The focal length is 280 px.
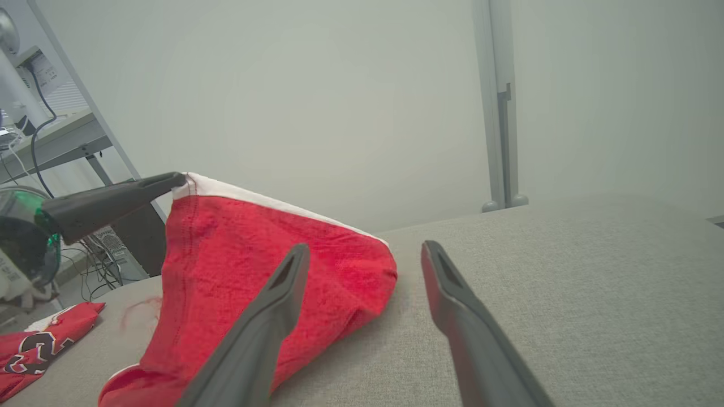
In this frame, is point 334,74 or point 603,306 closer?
point 603,306

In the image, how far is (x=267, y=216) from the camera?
23.7 cm

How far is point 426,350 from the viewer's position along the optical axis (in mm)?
230

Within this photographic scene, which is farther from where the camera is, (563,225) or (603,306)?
(563,225)

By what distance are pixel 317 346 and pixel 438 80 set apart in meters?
0.56

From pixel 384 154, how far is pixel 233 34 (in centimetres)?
41.8

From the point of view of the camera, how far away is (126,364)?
12.75 inches

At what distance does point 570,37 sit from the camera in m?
0.53

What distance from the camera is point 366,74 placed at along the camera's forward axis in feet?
1.97

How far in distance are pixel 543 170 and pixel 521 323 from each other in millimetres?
542

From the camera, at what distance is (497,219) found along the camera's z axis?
1.277 feet

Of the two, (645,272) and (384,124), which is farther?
(384,124)

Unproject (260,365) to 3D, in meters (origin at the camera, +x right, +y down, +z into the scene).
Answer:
(-0.024, 0.039, 0.065)

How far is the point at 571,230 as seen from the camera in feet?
1.05

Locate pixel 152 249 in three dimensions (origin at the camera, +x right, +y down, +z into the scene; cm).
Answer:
(-89.1, 20.8, 117.9)

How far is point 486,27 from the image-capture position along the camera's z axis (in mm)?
543

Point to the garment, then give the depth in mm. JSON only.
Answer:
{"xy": [255, 260], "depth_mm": 221}
